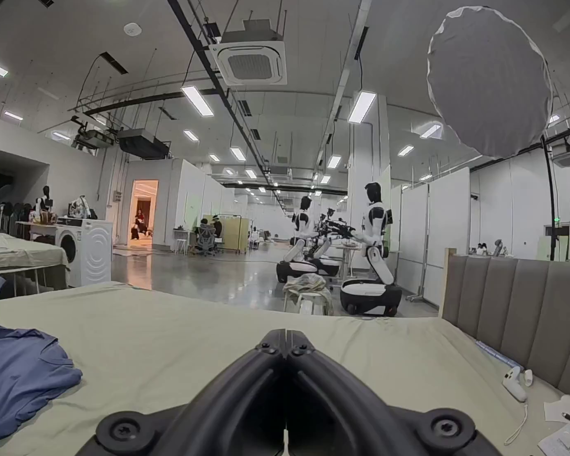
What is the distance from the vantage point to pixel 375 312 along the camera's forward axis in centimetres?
240.7

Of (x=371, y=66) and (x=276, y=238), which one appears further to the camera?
(x=276, y=238)

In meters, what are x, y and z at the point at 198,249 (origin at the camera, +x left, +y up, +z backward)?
(2.787, -0.673, -7.208)

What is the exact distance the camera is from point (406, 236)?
385.3 cm

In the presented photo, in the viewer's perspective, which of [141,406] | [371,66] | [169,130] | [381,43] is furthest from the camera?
[169,130]

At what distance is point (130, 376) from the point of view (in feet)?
1.32

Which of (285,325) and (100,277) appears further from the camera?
(100,277)

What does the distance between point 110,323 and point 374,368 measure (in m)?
0.91

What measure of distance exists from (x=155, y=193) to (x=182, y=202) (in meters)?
1.13

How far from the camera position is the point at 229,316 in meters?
0.97

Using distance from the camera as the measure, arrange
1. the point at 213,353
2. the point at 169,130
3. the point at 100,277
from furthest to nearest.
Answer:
the point at 169,130
the point at 100,277
the point at 213,353

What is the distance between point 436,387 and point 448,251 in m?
0.83

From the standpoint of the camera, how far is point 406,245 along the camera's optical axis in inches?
150.54

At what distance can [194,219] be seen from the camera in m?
8.19

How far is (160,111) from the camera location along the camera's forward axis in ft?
23.94

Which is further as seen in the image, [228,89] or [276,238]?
[276,238]

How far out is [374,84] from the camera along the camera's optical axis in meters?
5.47

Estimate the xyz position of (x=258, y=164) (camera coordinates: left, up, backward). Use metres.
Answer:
(1.002, 2.432, -8.714)

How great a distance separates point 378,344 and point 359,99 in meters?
4.30

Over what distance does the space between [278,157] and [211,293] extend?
8228 mm

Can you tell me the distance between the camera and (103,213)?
6.21 metres

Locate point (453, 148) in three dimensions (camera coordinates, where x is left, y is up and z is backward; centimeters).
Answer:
(-668.2, 323.1, -743.2)

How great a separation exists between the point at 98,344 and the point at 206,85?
22.864 ft
